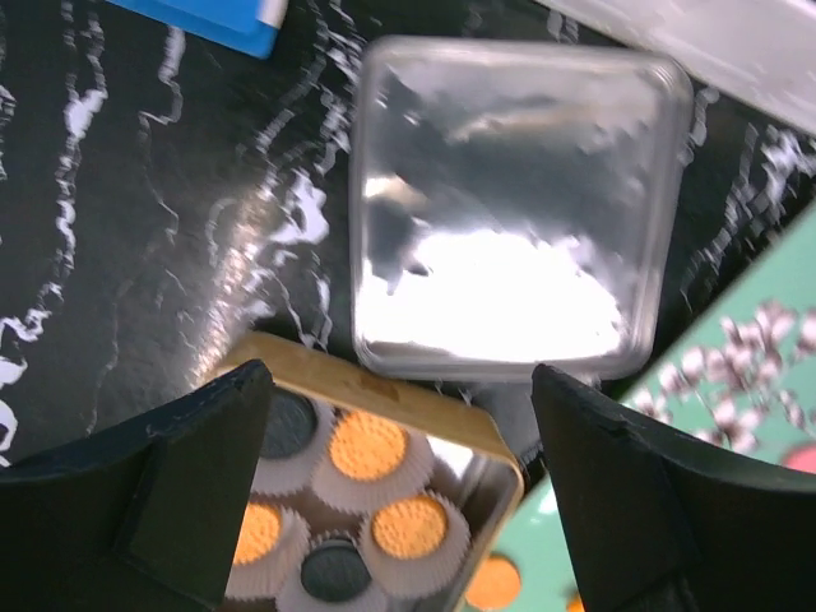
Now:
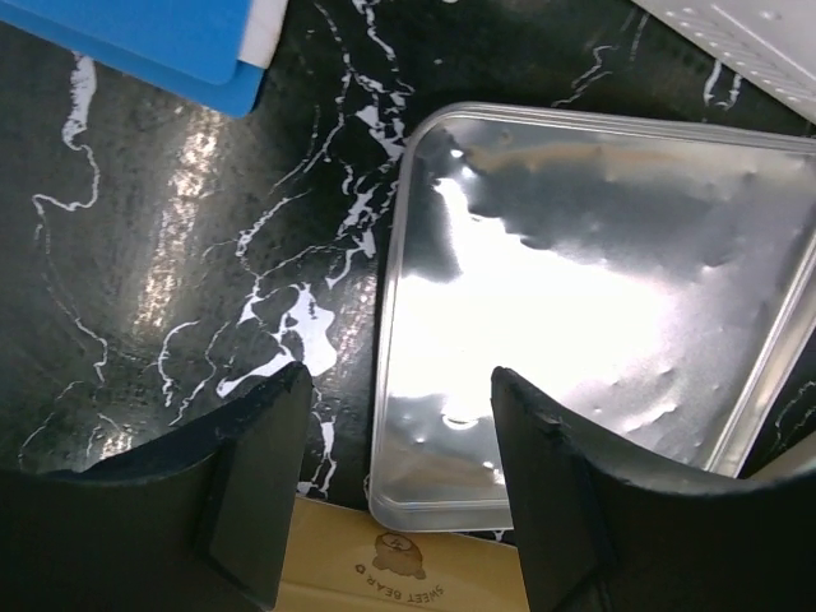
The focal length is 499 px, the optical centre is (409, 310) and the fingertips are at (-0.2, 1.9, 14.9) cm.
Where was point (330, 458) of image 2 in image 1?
[327, 316]
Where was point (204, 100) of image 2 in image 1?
[240, 45]
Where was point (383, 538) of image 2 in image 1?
[368, 380]
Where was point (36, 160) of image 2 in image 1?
[146, 91]
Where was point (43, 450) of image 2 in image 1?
[132, 301]
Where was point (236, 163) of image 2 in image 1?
[259, 89]
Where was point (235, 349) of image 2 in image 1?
[259, 221]
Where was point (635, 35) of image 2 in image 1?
out of view
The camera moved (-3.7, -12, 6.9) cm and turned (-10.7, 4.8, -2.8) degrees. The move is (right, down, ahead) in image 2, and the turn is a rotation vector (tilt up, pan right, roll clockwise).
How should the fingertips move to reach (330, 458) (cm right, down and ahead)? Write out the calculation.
Same point in image 1: (327, 316)
Lens distortion: small
With the camera's turn undone = (327, 316) rotated by (10.7, -4.8, 2.8) degrees = (284, 216)
Parallax in y = 216 - 458 = -242 px
Pixels from centre = 216 - 310 = -94 px
Depth = (focal length · move down - pixels from centre · move ahead) / parallax = (499 · (-12) - (-94) · 6.9) / (-242) = (-5988 - (-648.6)) / (-242) = -5339.4 / (-242) = 22.1 cm
Right of the camera = (x - centre x) · depth / focal length = (330 - 409) · 22.1 / 499 = -3.5 cm
Down from the camera = (y - centre y) · depth / focal length = (458 - 310) · 22.1 / 499 = 6.6 cm
Offset = (right, down, depth) - fingertips = (-3.5, 6.6, 22.1) - (-0.2, 1.9, 14.9) = (-3.3, 4.7, 7.2) cm
Would the fingertips close on that exact spot? no
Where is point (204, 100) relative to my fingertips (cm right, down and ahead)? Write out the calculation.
Same point in image 1: (240, 45)
Lens distortion: small
With the camera's turn undone = (240, 45) rotated by (10.7, -4.8, 2.8) degrees = (183, -113)
Parallax in y = -113 - 100 = -213 px
Pixels from centre = -113 - 310 = -423 px
Depth = (focal length · move down - pixels from centre · move ahead) / parallax = (499 · (-12) - (-423) · 6.9) / (-213) = (-5988 - (-2918.7)) / (-213) = -3069.3 / (-213) = 14.4 cm
Right of the camera ≈ -6.0 cm
Down from the camera ≈ -6.2 cm
Offset = (right, down, depth) - fingertips = (-6.0, -6.2, 14.4) - (-0.2, 1.9, 14.9) = (-5.8, -8.1, -0.5) cm
Would the fingertips close on that exact spot? no
